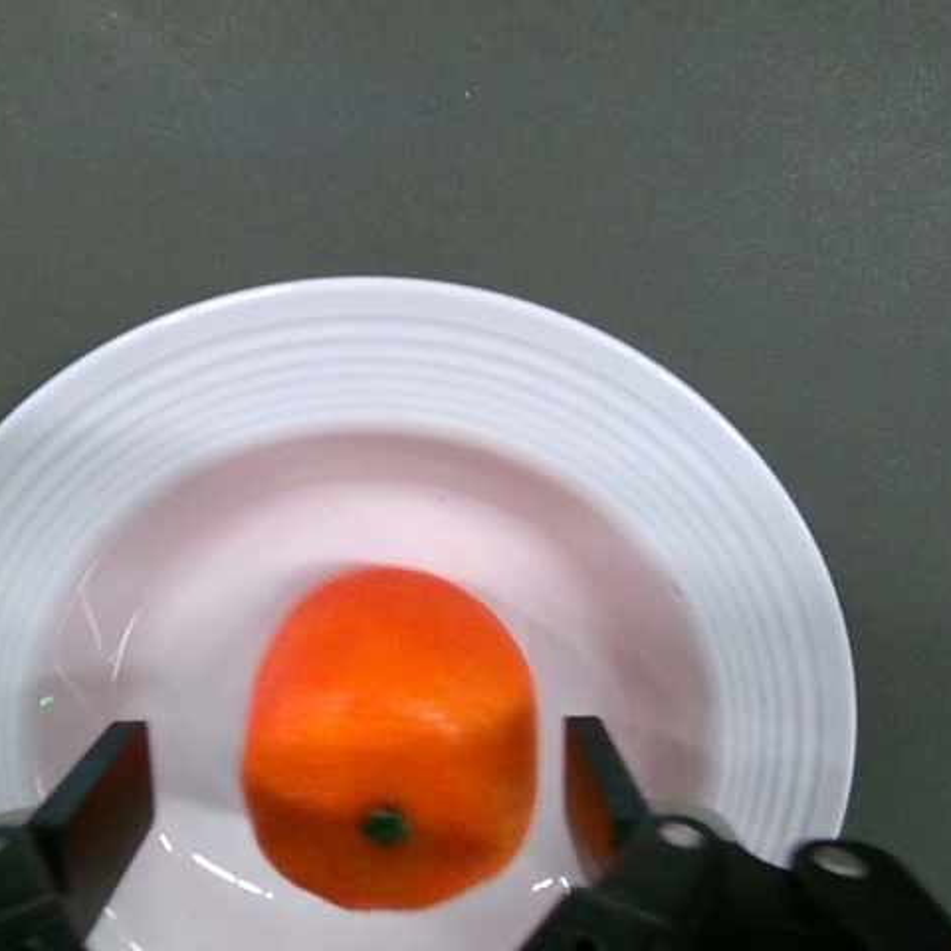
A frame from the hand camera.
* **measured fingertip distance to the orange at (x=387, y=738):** 0.035 metres.
